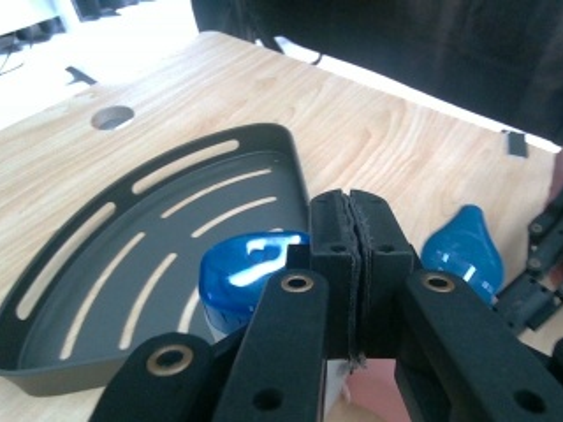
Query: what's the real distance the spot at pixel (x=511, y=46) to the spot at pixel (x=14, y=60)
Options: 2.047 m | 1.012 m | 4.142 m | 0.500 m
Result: 2.047 m
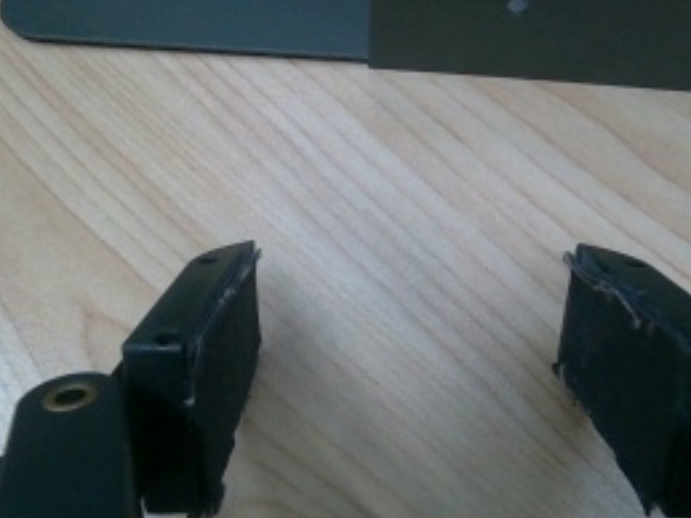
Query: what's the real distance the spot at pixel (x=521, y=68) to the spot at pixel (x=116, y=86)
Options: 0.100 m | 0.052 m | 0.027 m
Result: 0.100 m
